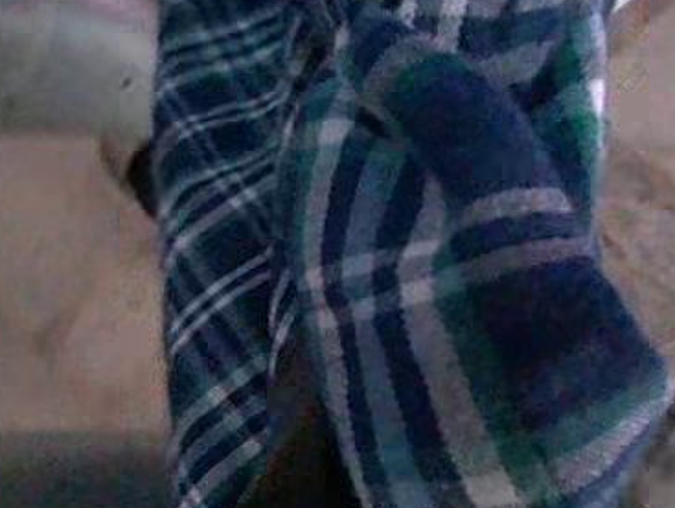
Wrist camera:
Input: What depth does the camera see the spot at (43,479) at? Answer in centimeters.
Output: around 21.2 centimeters
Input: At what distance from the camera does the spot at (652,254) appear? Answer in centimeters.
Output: around 77.0 centimeters
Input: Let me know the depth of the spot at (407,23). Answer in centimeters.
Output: around 6.8 centimeters
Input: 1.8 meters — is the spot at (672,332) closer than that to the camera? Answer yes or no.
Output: yes
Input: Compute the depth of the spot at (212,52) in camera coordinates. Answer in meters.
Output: around 0.135 meters
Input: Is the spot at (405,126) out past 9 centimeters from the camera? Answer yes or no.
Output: no
